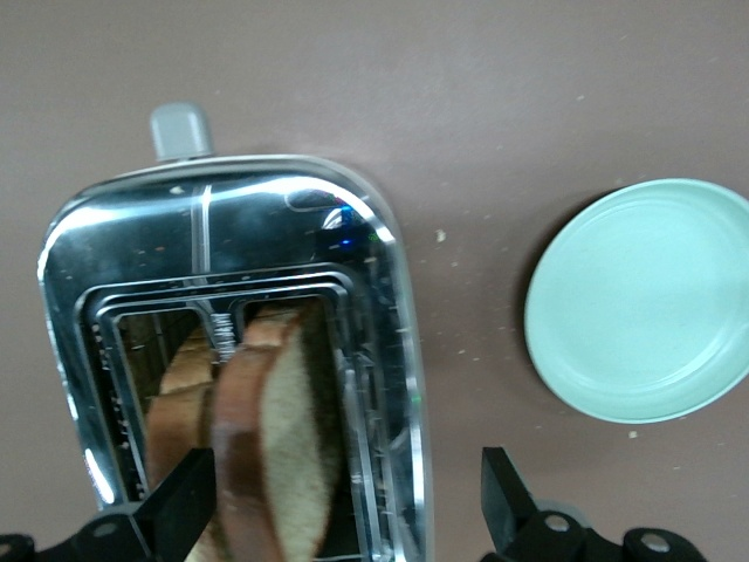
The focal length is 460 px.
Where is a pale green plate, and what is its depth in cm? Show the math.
Position in the image: (638, 303)
Opposite edges: (637, 185), (637, 422)
Span in the image = 422 − 185 = 237 px
Physical span ≈ 19.6 cm
Depth = focal length × physical span ÷ span in the image = 460 × 19.6 ÷ 237 = 38.0 cm
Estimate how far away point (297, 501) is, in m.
0.177
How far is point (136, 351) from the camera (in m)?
0.194
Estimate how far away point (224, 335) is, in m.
0.184
